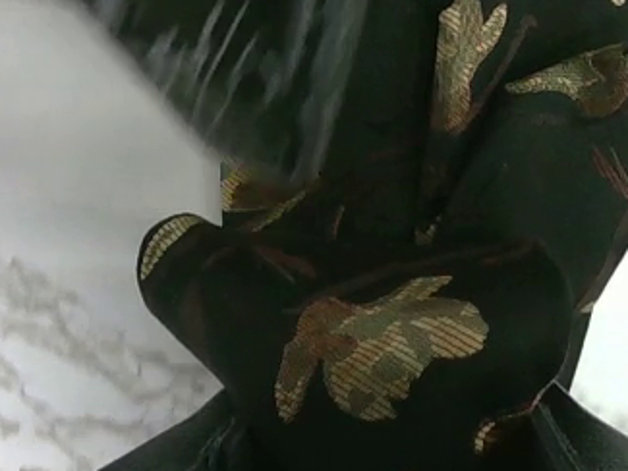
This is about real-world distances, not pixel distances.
| Distance (the spot at (x=14, y=332), the spot at (x=242, y=43)) | 12.3 cm |
| Euclidean distance the spot at (x=547, y=107) to the spot at (x=464, y=415) | 5.8 cm |
| the spot at (x=416, y=267) to the spot at (x=464, y=193) straight line | 2.7 cm |
